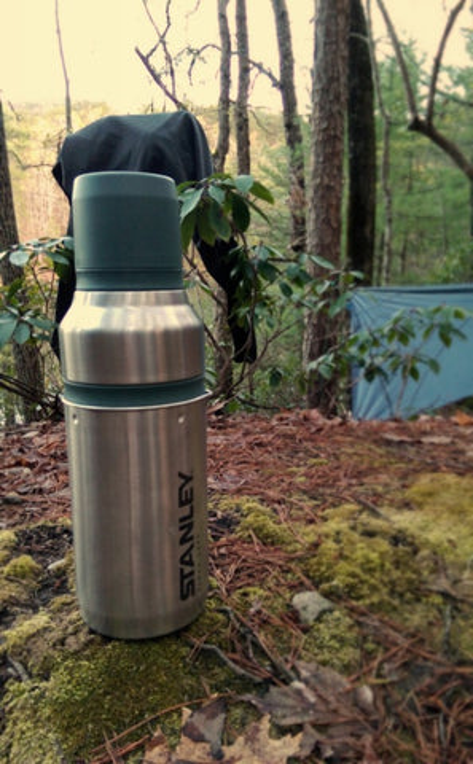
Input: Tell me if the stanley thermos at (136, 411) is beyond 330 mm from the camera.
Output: Yes.
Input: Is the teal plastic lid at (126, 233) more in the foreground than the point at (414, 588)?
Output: Yes.
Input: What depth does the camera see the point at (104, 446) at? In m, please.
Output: 0.425 m.
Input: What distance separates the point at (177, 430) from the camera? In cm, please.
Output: 43.6 cm.
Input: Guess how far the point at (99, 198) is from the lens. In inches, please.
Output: 16.4 in.
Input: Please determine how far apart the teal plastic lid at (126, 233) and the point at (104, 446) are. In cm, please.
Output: 13.3 cm.
